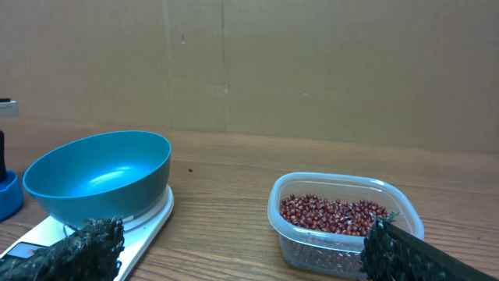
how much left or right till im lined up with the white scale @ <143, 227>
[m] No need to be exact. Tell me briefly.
For the white scale: 0.13 metres to the left.

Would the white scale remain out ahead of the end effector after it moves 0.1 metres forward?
Yes.

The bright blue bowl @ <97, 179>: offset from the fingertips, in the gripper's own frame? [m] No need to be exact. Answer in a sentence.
The TCP reaches the bright blue bowl @ <97, 179> after a tool-frame translation of 0.23 metres to the left, 0.14 metres down and 0.25 metres forward.

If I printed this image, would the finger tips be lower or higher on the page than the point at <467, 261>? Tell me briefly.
In the image, the finger tips appear higher than the point at <467, 261>.

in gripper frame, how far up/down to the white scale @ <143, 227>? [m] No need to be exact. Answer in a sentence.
In the gripper frame, the vertical correction needed to align with the white scale @ <143, 227> is 0.16 metres down.

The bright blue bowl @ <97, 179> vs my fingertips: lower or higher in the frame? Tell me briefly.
In the frame, the bright blue bowl @ <97, 179> appears higher than the fingertips.

